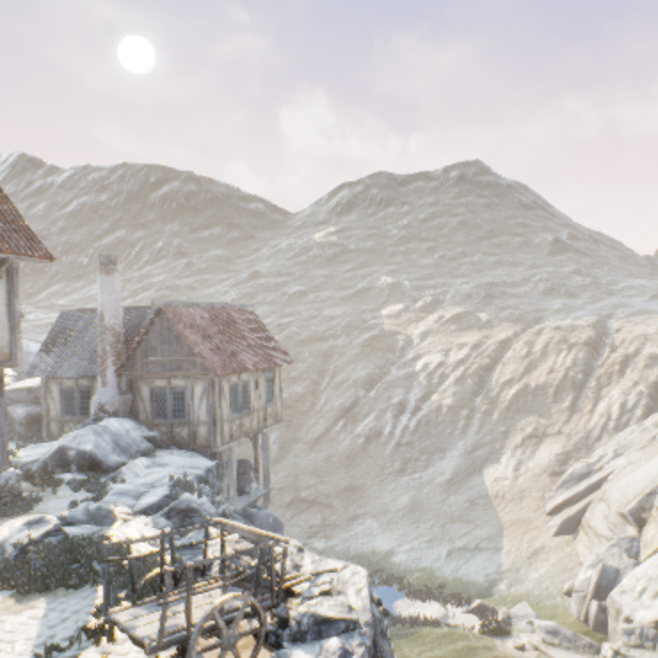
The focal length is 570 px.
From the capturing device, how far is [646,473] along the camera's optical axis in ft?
97.9

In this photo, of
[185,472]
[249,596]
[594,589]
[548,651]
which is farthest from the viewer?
[594,589]

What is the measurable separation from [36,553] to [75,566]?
88cm

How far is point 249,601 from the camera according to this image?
27.5ft

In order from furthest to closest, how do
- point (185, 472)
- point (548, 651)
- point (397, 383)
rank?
point (397, 383) > point (548, 651) > point (185, 472)

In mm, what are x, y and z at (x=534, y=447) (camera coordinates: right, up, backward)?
(15920, -9217, -42105)

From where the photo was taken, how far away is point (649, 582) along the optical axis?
70.8 ft

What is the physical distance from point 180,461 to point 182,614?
13371 mm

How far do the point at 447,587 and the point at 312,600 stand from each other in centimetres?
2381

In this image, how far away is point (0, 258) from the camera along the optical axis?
16.7 meters

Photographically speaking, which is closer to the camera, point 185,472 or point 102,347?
point 185,472

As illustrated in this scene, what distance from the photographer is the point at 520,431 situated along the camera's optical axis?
44482 millimetres

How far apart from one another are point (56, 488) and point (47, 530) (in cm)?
643

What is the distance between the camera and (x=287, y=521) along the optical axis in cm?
3938

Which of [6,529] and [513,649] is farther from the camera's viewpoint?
[513,649]

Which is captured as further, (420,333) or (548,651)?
(420,333)

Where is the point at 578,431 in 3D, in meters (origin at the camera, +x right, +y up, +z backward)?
(19.38, -8.00, -41.84)

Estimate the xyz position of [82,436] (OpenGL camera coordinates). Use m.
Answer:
(-8.39, -3.80, -20.80)

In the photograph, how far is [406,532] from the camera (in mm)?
36661

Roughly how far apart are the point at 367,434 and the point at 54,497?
32.6 meters

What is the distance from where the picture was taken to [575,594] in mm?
25970

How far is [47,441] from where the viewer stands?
26695 mm

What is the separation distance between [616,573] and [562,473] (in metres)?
13.3
